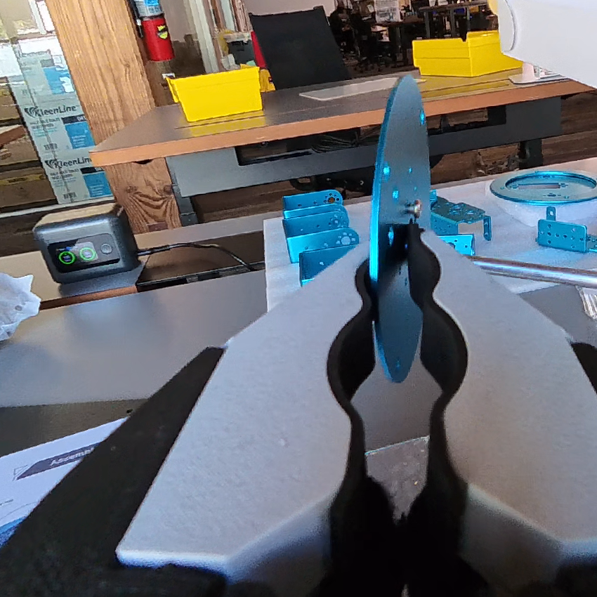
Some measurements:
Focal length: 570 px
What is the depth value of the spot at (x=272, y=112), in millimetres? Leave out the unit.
1441
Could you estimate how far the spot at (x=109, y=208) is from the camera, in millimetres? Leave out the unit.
589
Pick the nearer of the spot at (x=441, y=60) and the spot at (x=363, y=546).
spot at (x=363, y=546)
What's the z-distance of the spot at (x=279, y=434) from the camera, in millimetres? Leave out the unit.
81
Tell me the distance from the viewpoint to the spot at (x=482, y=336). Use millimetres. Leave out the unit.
94
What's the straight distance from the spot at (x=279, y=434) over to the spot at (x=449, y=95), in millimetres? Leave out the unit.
1328
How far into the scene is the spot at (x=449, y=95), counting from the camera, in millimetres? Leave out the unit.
1260
